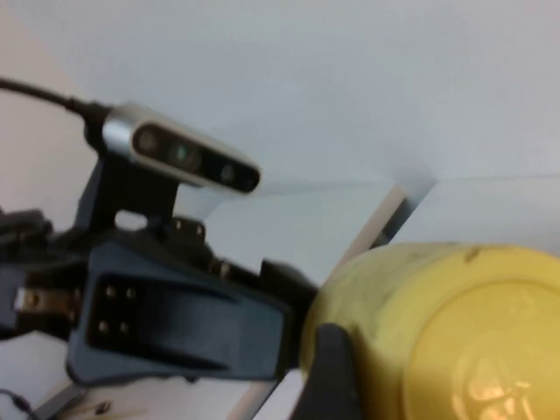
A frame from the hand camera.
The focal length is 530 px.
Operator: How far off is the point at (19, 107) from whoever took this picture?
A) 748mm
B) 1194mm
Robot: B) 1194mm
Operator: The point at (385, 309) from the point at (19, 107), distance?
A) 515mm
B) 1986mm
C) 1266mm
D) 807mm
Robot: C) 1266mm
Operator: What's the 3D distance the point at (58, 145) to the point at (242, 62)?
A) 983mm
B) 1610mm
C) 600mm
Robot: C) 600mm
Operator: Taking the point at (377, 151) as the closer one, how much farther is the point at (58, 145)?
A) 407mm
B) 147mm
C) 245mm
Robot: A) 407mm
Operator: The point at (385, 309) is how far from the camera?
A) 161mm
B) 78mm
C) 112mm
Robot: C) 112mm
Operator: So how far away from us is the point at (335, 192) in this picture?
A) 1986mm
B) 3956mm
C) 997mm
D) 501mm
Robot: C) 997mm
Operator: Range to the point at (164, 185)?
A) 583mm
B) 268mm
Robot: B) 268mm
